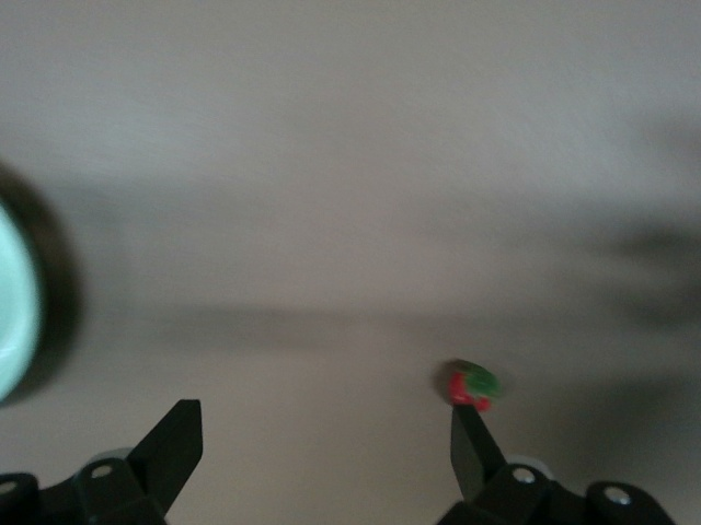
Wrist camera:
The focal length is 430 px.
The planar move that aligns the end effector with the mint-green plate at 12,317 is 21.7 cm left and 1.8 cm up.
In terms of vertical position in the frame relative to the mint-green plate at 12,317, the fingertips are further down.
